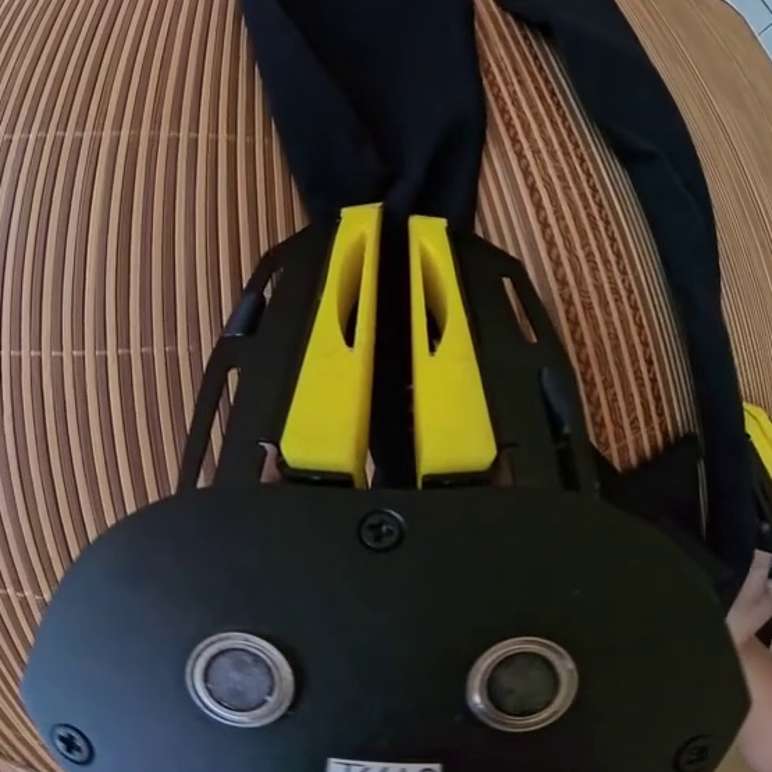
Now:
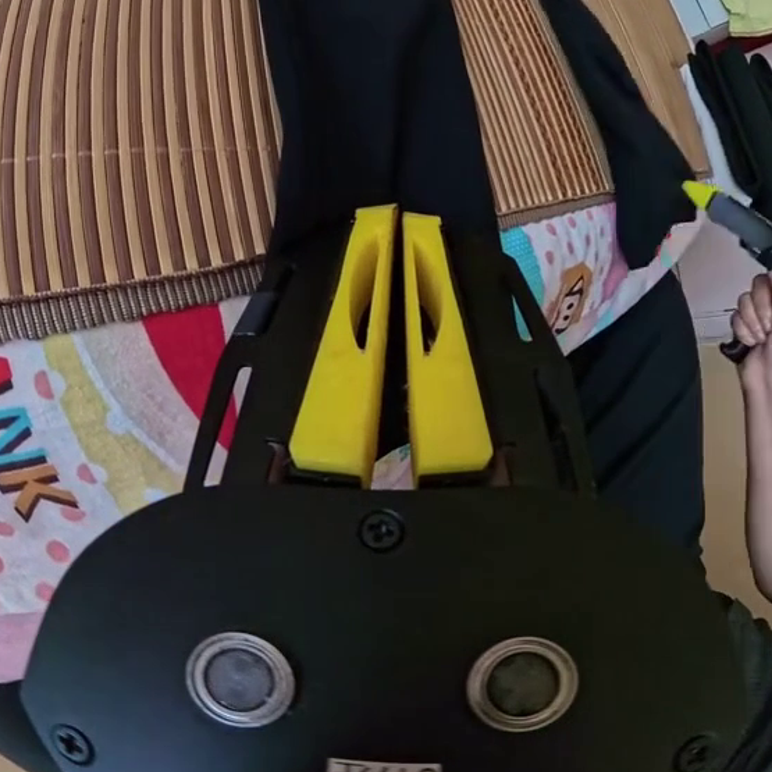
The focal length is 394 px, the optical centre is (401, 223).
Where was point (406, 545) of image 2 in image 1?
on the gripper
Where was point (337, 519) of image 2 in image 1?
on the gripper
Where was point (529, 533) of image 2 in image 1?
on the gripper
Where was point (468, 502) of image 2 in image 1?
on the gripper
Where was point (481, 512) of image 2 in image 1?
on the gripper
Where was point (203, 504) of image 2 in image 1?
on the gripper
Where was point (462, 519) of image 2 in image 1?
on the gripper
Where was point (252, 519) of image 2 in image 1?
on the gripper
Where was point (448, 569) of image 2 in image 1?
on the gripper
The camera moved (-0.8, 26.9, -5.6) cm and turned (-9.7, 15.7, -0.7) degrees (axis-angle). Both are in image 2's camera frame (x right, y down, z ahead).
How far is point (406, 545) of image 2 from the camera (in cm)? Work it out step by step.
In image 1: it moves with the camera, so can't triangulate
Depth: about 4.4 cm
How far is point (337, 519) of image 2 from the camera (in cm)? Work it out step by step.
In image 1: it moves with the camera, so can't triangulate
Depth: about 4.7 cm
